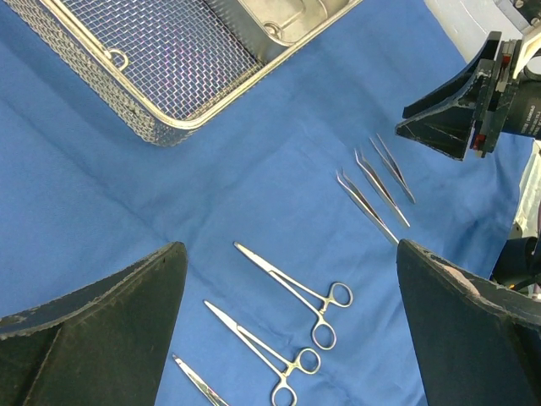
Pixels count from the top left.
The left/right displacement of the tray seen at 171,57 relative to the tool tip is 11.3 centimeters left.
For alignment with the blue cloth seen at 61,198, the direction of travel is left.
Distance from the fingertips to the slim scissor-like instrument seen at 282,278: 21.0 centimeters.
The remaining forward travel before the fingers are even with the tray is 24.5 centimeters.
